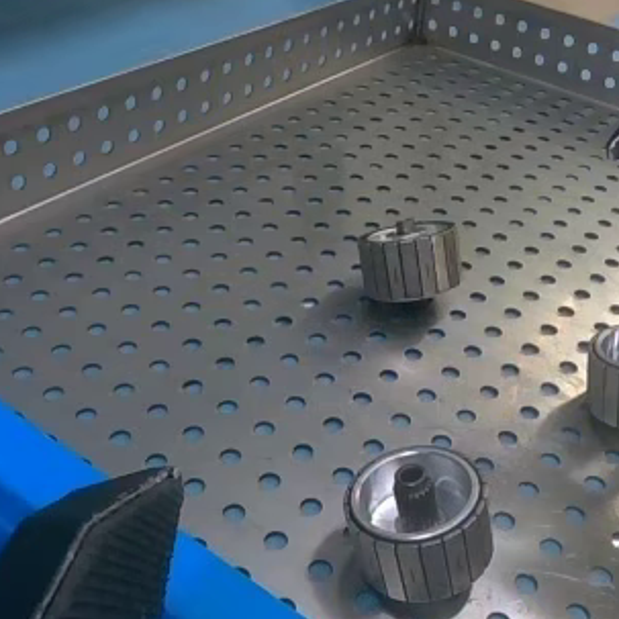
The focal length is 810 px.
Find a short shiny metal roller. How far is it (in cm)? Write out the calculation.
Position in the image: (407, 256)
Edges: (362, 265), (458, 255)
Span in pixels = √((458 - 362)² + (265 - 255)²) = 97 px
Real span ≈ 3.3 cm
Distance from the camera = focal length × real span / span in pixels = 810 × 3.3 / 97 = 27.6 cm
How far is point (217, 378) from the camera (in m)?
0.26
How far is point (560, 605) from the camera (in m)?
0.21
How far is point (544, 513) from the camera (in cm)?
23.0
